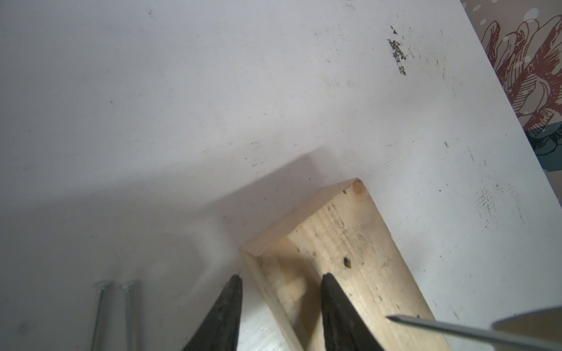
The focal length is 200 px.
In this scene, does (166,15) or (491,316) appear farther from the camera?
(491,316)

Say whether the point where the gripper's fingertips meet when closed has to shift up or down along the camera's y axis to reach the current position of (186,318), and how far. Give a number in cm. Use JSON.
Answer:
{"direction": "down", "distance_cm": 2.3}

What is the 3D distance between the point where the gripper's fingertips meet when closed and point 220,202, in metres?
0.058

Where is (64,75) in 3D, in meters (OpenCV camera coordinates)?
(-0.118, -0.049, 0.108)

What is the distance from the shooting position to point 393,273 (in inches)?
4.58

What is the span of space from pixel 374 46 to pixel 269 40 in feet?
0.458

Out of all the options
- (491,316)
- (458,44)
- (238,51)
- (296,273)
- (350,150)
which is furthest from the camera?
(458,44)

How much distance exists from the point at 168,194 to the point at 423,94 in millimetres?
305

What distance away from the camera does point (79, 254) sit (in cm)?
9.4

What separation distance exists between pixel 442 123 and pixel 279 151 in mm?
240

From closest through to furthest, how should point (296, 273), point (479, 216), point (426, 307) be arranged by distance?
point (296, 273)
point (426, 307)
point (479, 216)

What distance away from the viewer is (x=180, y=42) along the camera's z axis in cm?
13.8

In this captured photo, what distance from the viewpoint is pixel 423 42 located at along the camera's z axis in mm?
285

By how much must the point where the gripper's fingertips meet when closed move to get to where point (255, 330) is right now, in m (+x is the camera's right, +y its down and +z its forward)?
(-0.015, 0.038, 0.021)

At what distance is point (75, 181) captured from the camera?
10.0 cm

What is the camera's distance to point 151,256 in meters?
0.105

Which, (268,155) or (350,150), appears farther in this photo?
(350,150)

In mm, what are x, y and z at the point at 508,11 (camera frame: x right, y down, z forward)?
(444, -290, 380)

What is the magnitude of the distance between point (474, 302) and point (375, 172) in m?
0.167

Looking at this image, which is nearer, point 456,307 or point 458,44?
point 456,307

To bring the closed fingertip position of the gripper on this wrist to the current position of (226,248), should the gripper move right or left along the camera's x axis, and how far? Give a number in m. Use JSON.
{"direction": "left", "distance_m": 0.032}

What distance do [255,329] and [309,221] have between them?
71 millimetres

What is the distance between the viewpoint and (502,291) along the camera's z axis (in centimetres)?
22.4

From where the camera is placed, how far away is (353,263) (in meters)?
0.107

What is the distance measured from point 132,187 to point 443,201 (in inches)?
11.25

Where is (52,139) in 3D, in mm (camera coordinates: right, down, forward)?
(-115, -15, 100)

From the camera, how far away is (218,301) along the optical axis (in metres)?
0.076
